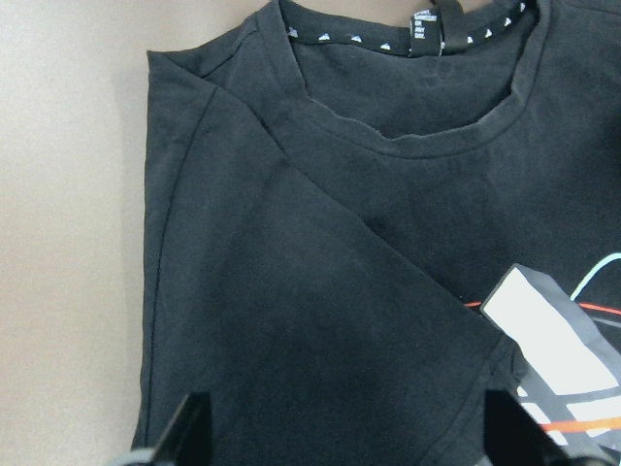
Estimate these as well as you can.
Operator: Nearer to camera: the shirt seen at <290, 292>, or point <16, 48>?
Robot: the shirt seen at <290, 292>
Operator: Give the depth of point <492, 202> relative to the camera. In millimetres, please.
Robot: approx. 273 millimetres
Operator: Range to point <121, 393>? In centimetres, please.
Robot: approx. 22.5 centimetres
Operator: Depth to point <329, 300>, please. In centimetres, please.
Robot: approx. 24.3 centimetres
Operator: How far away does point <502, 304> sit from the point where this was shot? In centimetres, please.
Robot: approx. 25.2 centimetres
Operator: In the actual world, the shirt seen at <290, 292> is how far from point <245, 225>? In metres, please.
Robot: approx. 0.046 metres
